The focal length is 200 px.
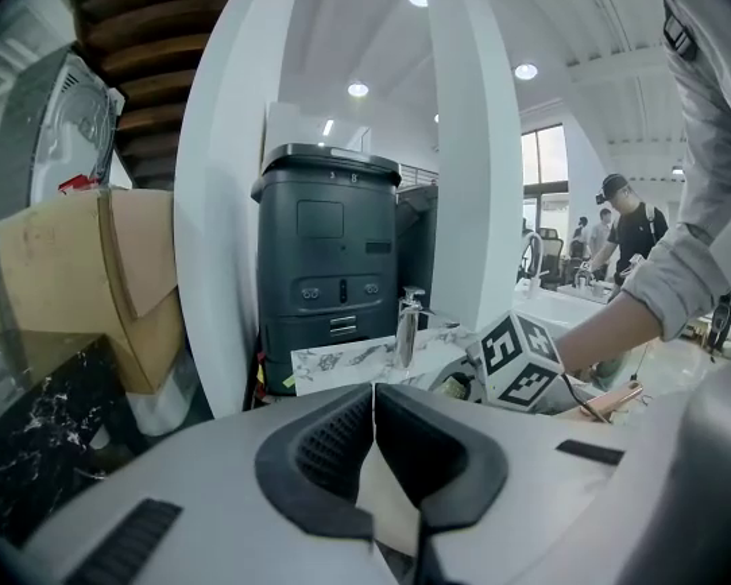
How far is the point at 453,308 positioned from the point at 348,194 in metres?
0.567

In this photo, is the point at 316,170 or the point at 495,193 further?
the point at 316,170

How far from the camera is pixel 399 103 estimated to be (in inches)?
156.21

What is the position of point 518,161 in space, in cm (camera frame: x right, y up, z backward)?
(54.3, 46.7, -53.4)

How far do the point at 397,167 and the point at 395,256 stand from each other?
35.9cm

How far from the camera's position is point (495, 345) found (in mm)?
200

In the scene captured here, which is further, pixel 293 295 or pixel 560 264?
pixel 560 264

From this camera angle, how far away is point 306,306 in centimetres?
70.5

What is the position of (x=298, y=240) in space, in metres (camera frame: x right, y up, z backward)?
(-0.222, 0.171, -0.646)

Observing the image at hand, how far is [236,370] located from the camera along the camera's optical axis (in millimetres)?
706

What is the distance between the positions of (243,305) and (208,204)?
0.572 meters

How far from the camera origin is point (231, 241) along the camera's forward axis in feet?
2.452

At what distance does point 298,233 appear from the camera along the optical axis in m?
0.642

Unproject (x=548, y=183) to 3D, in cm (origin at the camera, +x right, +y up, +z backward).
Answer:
(453.5, 268.4, -358.5)

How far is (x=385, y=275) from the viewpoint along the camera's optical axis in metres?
0.821

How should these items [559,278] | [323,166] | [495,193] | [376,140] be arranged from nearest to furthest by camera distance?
[495,193], [323,166], [559,278], [376,140]

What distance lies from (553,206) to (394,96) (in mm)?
4873

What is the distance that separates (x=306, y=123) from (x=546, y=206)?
6.360 m

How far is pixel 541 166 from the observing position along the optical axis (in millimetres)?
3602

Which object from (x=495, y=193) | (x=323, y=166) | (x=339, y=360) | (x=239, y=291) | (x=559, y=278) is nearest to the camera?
(x=339, y=360)

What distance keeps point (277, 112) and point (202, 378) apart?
6.468 feet

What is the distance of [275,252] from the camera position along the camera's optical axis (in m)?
0.647

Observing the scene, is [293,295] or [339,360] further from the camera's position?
[293,295]
